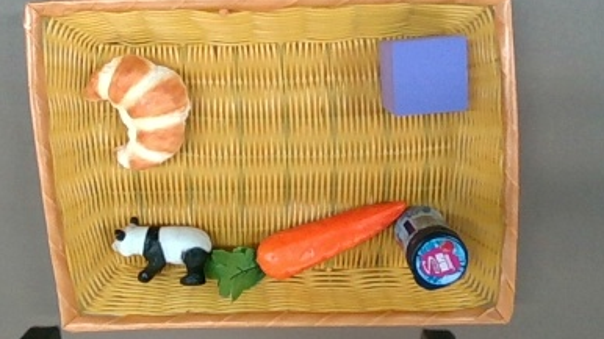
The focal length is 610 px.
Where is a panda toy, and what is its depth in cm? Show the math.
Pixel: (174, 246)
Edge pixels: (112, 245), (205, 261)
Apparent size = sqrt((205 - 112)**2 + (261 - 245)**2) = 94 px
Real size ~ 8.6 cm
Depth = focal length * real size / apparent size = 610 * 8.6 / 94 = 55.8 cm
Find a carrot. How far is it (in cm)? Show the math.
Pixel: (307, 246)
Edge pixels: (260, 265), (401, 201)
Apparent size = sqrt((401 - 260)**2 + (265 - 201)**2) = 155 px
Real size ~ 14.1 cm
Depth = focal length * real size / apparent size = 610 * 14.1 / 155 = 55.5 cm
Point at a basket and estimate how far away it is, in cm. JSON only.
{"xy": [293, 144], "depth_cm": 56.4}
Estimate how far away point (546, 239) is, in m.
0.582
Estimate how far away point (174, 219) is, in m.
0.573
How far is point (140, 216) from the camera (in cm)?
57.3
